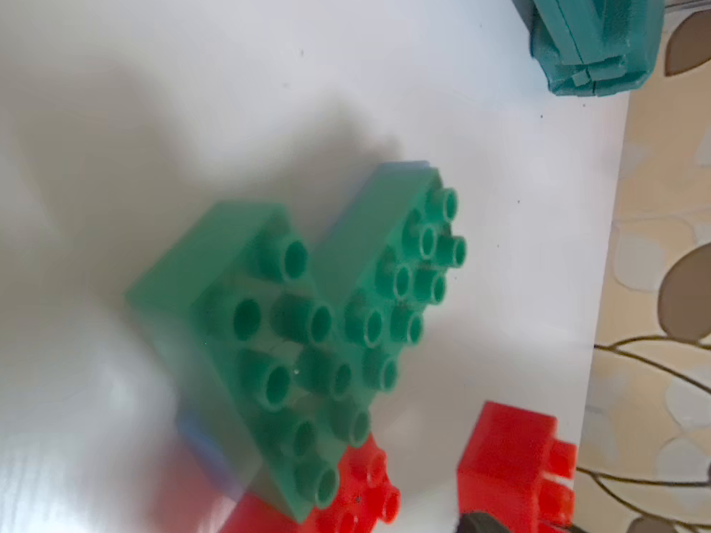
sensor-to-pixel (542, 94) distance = 14 inches
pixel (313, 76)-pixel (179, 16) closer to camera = pixel (179, 16)
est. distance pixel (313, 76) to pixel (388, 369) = 3 inches
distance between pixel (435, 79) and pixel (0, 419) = 8 inches
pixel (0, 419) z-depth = 3 inches
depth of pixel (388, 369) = 5 inches
